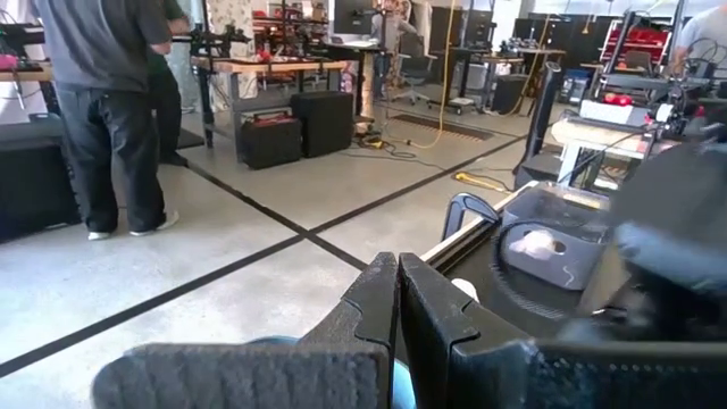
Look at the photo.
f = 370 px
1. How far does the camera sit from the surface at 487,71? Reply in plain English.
It's 554 cm away.
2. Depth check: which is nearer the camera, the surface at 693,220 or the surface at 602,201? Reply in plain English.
It's the surface at 693,220.
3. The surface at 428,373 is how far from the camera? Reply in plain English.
It's 7 cm away.
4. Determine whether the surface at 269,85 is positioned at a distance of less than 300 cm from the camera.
No.
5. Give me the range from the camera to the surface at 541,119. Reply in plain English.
291 cm from the camera.
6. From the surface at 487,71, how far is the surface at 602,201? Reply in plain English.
About 554 cm apart.
